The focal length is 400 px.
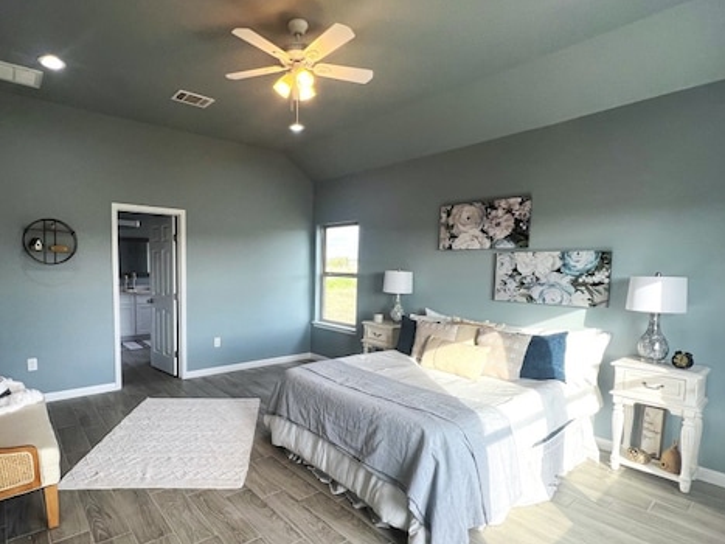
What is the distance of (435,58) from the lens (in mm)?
3080

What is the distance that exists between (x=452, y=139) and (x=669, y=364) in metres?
2.59

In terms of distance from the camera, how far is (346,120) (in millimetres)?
4324

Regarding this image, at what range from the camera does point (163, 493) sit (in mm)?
2269

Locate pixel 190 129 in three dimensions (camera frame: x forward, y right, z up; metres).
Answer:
(4.45, -2.00, 1.62)

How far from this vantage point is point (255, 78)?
3.27 metres

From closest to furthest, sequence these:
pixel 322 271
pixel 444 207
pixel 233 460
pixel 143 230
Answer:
1. pixel 233 460
2. pixel 444 207
3. pixel 322 271
4. pixel 143 230

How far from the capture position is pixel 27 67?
2903 mm

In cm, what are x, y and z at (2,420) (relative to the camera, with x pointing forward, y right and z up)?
(206, -215, -88)

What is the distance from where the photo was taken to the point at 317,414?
8.56 feet

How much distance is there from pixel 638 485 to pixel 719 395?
2.62 feet

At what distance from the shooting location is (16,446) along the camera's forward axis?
69.8 inches

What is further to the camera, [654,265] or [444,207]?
[444,207]

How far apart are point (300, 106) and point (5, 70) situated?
2426 mm

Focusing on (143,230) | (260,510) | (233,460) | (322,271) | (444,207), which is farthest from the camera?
(143,230)

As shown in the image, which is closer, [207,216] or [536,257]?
[536,257]

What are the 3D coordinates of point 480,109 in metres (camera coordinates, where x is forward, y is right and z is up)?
(3.76, 0.99, 1.40)

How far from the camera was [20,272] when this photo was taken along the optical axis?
3.41m

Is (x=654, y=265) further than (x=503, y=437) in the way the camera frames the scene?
Yes

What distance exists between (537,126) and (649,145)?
0.83m

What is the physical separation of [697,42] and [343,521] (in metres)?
3.56

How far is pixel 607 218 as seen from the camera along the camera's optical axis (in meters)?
3.40

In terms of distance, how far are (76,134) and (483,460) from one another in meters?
4.53
